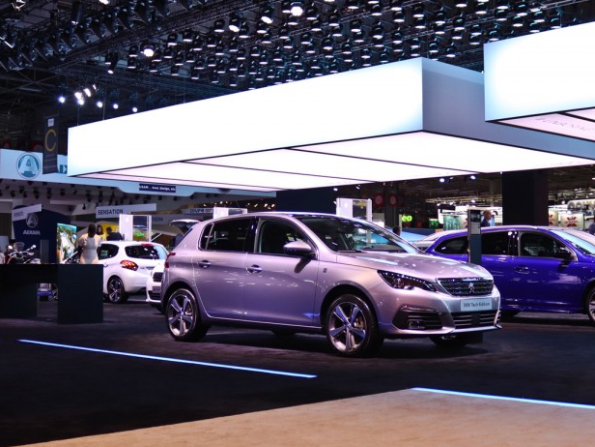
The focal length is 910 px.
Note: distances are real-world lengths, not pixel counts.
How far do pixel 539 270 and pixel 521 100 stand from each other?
2.53m

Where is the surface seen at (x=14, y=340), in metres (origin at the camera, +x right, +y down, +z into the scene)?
(-3.56, 1.46, 11.41)

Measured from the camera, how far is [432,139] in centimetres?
1479

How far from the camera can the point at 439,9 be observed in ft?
79.9

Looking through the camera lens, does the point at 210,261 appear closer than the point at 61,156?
Yes

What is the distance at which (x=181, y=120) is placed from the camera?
17669 mm

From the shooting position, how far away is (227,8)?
24.6 metres

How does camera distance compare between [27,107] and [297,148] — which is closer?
[297,148]

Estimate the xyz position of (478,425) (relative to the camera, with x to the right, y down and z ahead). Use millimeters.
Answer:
(1067, 1186, 5393)

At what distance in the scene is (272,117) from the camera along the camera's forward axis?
52.0 ft

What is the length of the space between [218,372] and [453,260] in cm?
324

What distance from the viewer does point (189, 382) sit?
294 inches

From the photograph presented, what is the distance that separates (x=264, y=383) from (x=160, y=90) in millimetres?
29430

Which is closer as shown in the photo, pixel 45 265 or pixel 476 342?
pixel 476 342

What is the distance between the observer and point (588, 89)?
12.3 meters

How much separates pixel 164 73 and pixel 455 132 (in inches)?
828

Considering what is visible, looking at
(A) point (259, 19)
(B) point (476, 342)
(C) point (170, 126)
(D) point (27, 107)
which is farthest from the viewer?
(D) point (27, 107)

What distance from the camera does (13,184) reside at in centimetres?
3579

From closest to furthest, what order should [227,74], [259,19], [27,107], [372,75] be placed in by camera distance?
[372,75], [259,19], [227,74], [27,107]

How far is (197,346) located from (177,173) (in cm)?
999

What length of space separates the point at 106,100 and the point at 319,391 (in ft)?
101

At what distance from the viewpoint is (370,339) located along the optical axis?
9.32 m

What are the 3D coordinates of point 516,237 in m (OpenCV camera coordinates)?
(3.33, 0.21, 13.87)
